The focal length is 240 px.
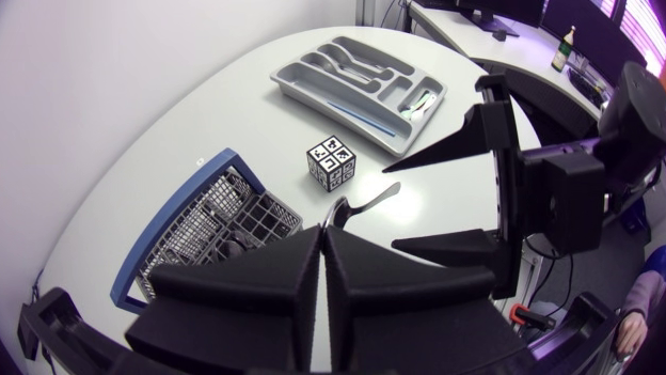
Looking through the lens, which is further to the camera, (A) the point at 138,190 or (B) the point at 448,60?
(B) the point at 448,60

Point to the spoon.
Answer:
[383, 196]

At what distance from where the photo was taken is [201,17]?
48.4 cm

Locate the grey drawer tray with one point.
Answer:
(358, 84)

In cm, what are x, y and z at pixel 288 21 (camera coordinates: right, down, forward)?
(-16.6, -63.6, 76.6)

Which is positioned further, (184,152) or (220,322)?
(184,152)

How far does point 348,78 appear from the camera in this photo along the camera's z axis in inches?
22.19

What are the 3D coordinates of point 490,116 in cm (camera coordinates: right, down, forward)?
(9.5, -4.0, 11.9)

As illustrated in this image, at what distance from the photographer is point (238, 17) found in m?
0.587

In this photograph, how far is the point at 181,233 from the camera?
0.272 m

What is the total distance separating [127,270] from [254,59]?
705 millimetres

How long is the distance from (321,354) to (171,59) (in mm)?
765

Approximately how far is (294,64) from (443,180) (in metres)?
0.442

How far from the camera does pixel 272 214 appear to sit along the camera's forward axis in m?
0.286

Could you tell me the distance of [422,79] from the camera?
1.753ft

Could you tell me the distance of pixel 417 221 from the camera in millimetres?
401

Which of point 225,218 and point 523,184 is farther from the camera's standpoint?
point 225,218

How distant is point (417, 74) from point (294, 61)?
318 millimetres

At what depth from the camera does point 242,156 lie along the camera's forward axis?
47.4 cm
